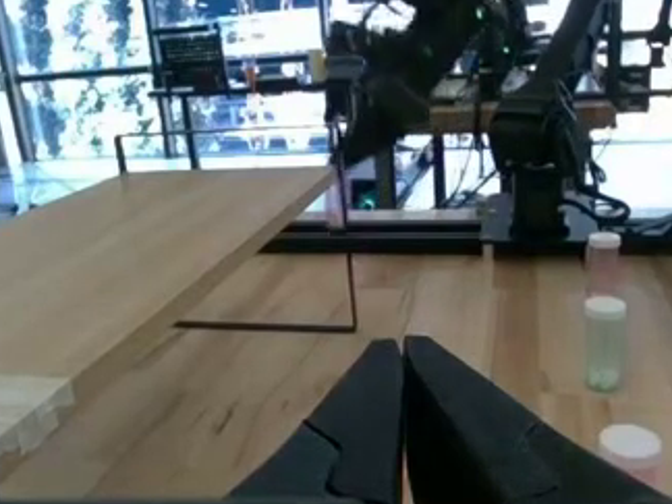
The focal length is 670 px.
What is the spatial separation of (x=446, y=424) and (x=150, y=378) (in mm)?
498

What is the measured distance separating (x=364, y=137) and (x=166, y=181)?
0.180 meters

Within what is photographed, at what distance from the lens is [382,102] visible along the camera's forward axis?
22.04 inches

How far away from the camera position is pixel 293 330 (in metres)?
0.606

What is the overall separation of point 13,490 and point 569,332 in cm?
42.6

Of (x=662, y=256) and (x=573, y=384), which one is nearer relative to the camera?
(x=573, y=384)

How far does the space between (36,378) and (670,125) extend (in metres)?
3.313

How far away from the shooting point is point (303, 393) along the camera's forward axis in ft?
1.633

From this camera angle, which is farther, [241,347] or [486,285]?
[486,285]

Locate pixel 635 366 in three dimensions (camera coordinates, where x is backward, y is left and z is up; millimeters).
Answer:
(-495, -222, -85)

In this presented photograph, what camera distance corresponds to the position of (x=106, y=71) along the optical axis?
13.649 ft

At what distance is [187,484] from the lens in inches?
15.92

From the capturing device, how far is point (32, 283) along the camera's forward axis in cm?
32.4

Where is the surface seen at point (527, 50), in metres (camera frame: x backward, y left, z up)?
(-0.702, -0.201, 0.211)

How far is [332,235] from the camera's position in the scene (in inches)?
32.65

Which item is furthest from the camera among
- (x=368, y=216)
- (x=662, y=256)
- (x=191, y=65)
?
(x=191, y=65)

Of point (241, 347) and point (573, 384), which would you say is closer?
point (573, 384)

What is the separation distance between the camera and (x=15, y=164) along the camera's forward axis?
4.411m

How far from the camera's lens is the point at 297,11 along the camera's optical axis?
3761mm

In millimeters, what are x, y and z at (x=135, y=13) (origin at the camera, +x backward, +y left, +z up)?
(-4013, 1200, 1430)

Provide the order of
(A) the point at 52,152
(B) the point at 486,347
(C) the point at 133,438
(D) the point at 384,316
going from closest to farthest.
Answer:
(C) the point at 133,438 < (B) the point at 486,347 < (D) the point at 384,316 < (A) the point at 52,152

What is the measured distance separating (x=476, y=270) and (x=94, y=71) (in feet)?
13.160

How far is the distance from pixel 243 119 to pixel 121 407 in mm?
3557
